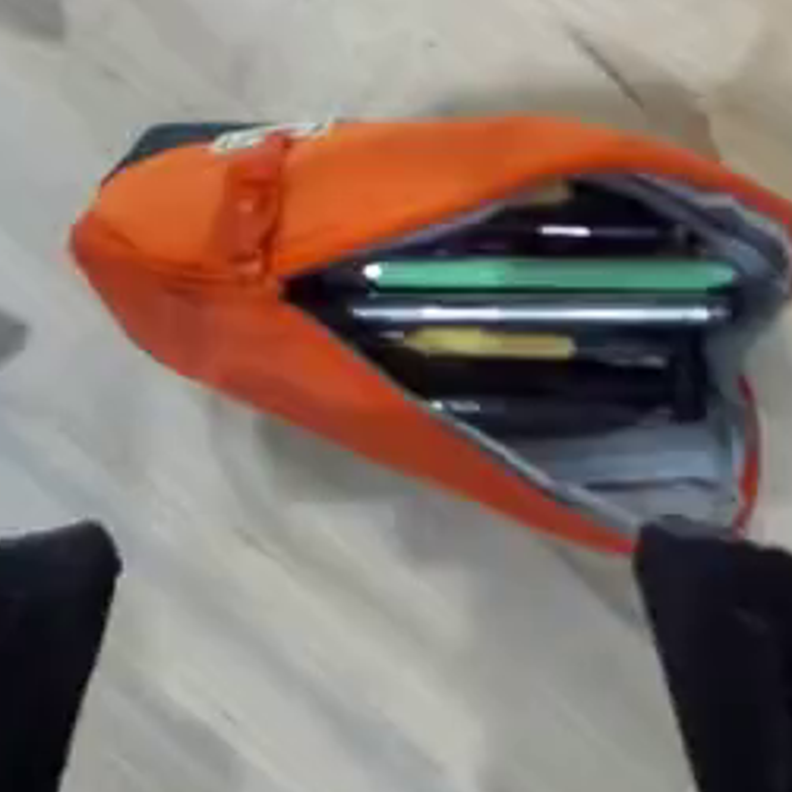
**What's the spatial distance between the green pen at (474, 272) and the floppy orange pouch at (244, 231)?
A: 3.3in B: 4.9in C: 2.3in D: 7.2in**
A

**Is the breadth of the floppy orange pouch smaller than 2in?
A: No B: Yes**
A

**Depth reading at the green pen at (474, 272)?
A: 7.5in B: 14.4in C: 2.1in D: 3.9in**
B

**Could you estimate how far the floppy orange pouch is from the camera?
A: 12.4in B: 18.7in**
A

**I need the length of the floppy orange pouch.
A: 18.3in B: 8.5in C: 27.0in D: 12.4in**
B

